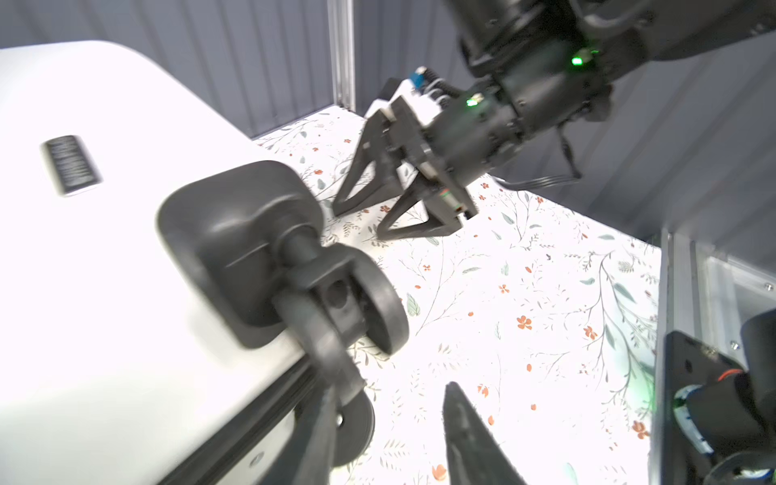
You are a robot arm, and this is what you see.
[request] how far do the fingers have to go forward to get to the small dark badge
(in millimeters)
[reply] 65 millimeters
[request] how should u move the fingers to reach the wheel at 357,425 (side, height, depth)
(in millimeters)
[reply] 23 millimeters left, 129 millimeters down, 70 millimeters forward
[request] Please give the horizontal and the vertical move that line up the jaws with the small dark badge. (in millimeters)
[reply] 142 millimeters left, 60 millimeters up
